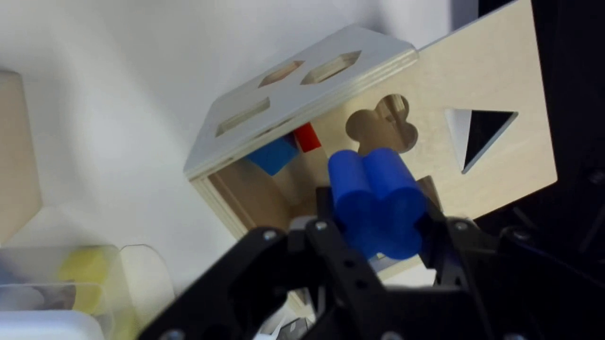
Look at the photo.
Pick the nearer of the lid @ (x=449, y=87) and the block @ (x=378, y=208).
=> The block.
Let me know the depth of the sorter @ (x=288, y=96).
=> 21.1cm.
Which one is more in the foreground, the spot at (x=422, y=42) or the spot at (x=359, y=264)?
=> The spot at (x=359, y=264).
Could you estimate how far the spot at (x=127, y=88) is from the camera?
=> 30.3cm.
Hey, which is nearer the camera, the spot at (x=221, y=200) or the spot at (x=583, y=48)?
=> The spot at (x=221, y=200).
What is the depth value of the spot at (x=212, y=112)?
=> 27.2cm.
